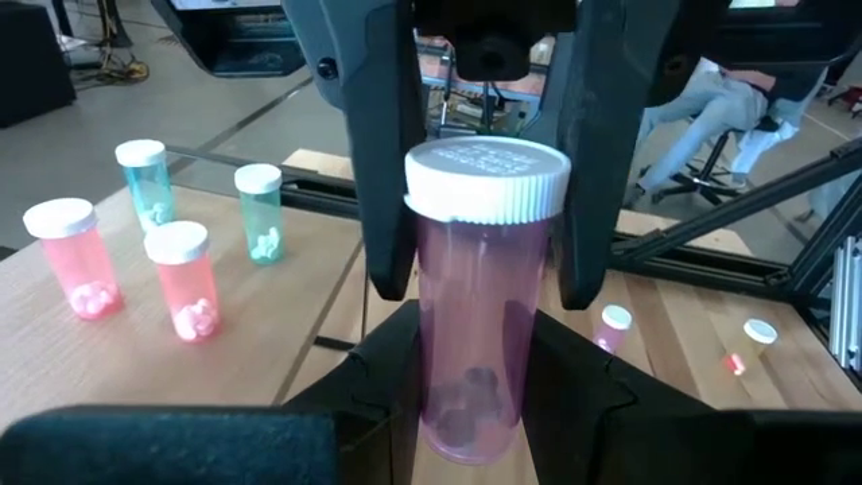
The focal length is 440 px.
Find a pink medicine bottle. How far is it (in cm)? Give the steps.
Pixel: (61, 217)
Endpoints: (52, 201), (108, 315)
Span in the image = sqrt((108 - 52)^2 + (315 - 201)^2) = 127 px
Actual span ≈ 6.5 cm
Distance = focal length * actual span / span in the image = 440 * 6.5 / 127 = 22.5 cm
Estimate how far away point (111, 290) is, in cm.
23.7
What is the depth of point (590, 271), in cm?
9.3
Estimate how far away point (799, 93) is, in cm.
232.0
